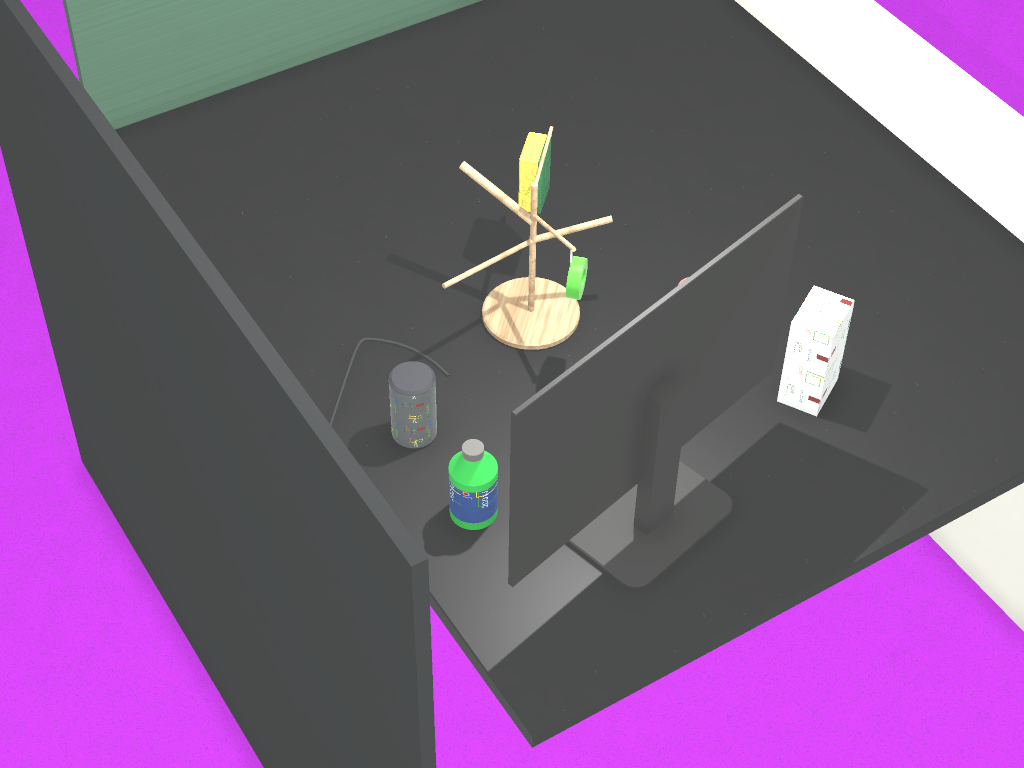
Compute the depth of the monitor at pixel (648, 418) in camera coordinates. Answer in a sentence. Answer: Measured from the camera, the monitor at pixel (648, 418) is 7.5 ft away.
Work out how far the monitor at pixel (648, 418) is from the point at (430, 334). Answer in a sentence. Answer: Measured point to point, the monitor at pixel (648, 418) and the point at (430, 334) are 1.8 ft apart.
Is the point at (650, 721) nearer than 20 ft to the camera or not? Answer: Yep.
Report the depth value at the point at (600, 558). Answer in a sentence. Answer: The point at (600, 558) has a depth from the camera of 7.9 ft.
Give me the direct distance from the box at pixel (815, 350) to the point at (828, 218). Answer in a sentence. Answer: The 3D distance between the box at pixel (815, 350) and the point at (828, 218) comes to 1.5 ft.
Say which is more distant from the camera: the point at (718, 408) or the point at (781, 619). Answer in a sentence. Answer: Checking the point at (718, 408) against the point at (781, 619), the farther from the camera turns out to be the point at (781, 619).
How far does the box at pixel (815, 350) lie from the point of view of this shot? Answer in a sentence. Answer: In this image, the depth of the box at pixel (815, 350) is roughly 8.3 ft.
